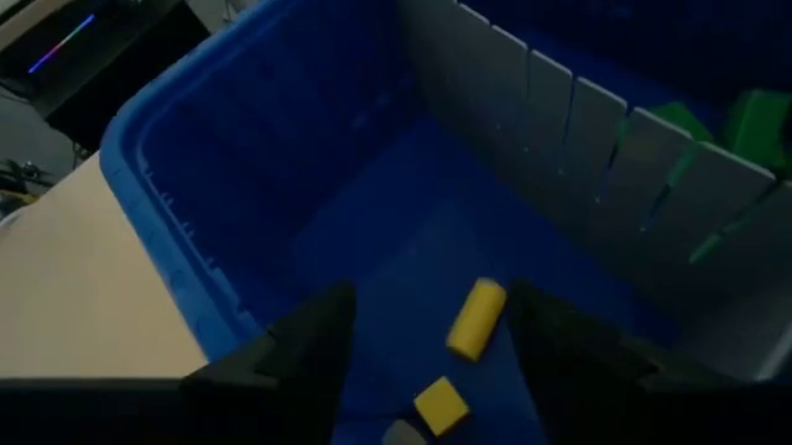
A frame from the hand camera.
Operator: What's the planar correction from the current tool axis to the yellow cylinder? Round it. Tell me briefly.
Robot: Adjust 0.05m right and 0.13m down.
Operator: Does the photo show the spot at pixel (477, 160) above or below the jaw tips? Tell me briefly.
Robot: In the photo, the spot at pixel (477, 160) is above the jaw tips.
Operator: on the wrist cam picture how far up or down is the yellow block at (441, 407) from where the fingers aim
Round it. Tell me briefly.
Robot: Should be 0.18m down.
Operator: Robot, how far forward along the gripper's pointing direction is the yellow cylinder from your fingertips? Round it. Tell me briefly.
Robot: Still 0.18m.
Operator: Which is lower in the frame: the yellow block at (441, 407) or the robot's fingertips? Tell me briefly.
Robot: The yellow block at (441, 407) is lower in the frame.
